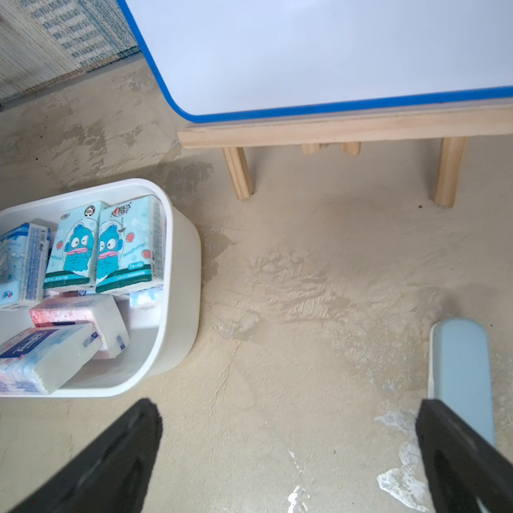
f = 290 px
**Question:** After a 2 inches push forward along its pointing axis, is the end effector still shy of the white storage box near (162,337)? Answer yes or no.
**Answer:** Yes.

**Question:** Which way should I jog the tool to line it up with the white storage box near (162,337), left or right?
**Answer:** Left.

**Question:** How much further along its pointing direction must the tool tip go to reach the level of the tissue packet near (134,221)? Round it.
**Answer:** Roughly 17 centimeters.

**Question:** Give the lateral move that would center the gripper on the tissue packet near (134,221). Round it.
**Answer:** 14 centimeters to the left.

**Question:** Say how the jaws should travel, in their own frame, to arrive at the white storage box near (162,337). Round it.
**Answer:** 10 centimeters to the left, 6 centimeters down, 10 centimeters forward.

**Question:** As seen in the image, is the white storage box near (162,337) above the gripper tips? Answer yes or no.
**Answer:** Yes.

